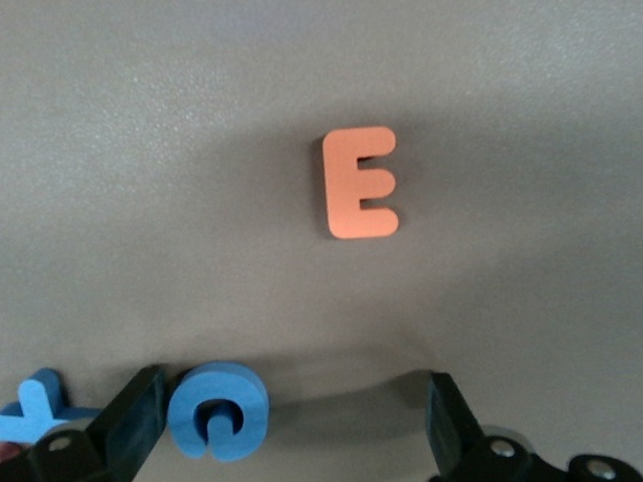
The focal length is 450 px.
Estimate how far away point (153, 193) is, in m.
0.135
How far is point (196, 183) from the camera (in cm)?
13.5
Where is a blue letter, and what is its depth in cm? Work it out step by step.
Pixel: (220, 411)
Endpoints: (167, 412), (268, 412)
Span in pixels = 268 - 167 = 101 px
True span ≈ 3.2 cm
Distance = focal length · true span / span in pixels = 450 · 3.2 / 101 = 14.3 cm
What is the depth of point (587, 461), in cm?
9.8
